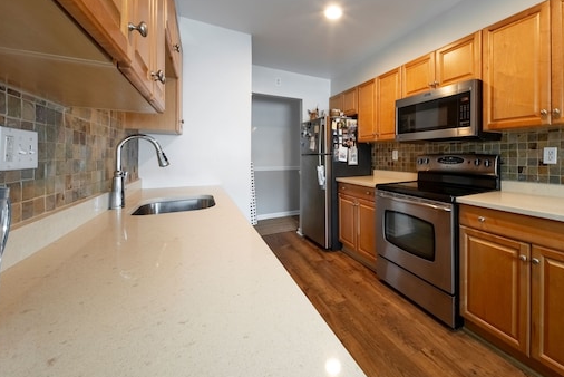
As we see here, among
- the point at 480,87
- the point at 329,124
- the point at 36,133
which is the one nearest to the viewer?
the point at 36,133

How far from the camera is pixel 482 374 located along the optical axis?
1266 millimetres

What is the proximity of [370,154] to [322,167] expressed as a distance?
68cm

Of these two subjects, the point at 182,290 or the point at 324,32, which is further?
the point at 324,32

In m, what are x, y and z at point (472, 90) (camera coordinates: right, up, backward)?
(1.29, 0.66, -1.59)

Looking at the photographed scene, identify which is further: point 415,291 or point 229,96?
point 229,96

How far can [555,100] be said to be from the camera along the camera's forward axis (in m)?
1.25

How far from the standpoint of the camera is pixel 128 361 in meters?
0.38

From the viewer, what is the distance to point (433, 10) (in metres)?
1.96

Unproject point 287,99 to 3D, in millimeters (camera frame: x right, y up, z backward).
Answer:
(105, 1342, -3820)

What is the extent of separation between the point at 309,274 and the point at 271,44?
2386 millimetres

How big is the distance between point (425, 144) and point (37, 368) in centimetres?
270

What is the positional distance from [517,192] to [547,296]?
0.78 metres

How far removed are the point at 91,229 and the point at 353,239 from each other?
224 cm

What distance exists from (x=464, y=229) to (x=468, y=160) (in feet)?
2.37

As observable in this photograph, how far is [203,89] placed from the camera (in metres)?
2.35

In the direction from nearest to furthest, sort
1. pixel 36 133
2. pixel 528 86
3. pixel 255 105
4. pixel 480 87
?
1. pixel 36 133
2. pixel 528 86
3. pixel 480 87
4. pixel 255 105

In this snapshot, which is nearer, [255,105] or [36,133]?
[36,133]

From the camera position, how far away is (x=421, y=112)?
1.96 m

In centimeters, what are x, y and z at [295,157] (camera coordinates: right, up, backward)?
(29, 57, -466)

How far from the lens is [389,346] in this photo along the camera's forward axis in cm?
151

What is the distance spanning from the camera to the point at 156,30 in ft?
3.20

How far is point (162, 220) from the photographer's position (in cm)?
119
